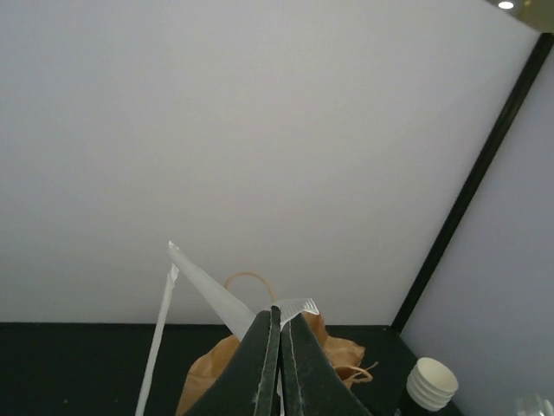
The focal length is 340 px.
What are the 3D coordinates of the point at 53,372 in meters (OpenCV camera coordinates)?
(-0.440, 0.316, 0.657)

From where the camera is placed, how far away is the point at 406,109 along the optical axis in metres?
0.815

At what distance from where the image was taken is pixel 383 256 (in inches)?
39.89

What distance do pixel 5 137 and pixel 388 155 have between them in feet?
2.646

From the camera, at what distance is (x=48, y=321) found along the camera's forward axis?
0.776m

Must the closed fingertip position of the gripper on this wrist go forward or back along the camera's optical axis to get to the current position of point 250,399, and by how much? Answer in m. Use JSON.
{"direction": "back", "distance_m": 0.044}

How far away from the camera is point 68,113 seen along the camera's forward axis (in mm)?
610

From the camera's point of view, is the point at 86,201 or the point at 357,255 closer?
the point at 86,201

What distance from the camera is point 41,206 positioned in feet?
2.180

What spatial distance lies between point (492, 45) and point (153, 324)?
1078 mm

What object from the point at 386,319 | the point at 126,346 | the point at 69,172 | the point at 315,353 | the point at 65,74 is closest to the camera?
the point at 315,353

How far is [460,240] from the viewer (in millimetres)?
1011

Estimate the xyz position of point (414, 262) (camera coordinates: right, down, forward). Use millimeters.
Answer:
(428, 163, 1065)

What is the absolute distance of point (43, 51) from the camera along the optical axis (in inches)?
22.04

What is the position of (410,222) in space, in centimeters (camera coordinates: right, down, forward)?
(38.5, 3.5, 98.3)

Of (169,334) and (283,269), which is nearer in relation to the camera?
(169,334)

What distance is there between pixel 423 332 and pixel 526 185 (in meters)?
0.533

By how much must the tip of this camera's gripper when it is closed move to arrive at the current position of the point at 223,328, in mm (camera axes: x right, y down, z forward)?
(-145, 282, 805)

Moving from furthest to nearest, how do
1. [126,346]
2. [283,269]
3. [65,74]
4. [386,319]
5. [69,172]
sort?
[386,319]
[283,269]
[126,346]
[69,172]
[65,74]

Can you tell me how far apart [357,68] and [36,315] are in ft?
2.962

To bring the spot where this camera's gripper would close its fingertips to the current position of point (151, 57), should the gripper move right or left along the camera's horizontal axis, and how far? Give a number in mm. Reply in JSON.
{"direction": "left", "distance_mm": 229}

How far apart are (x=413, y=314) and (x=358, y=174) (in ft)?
1.874

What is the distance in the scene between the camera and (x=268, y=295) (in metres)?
0.942

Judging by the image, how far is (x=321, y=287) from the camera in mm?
990

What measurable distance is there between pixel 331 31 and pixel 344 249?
21.55 inches

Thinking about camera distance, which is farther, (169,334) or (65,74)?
(169,334)

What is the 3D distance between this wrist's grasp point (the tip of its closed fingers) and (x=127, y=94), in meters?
0.647
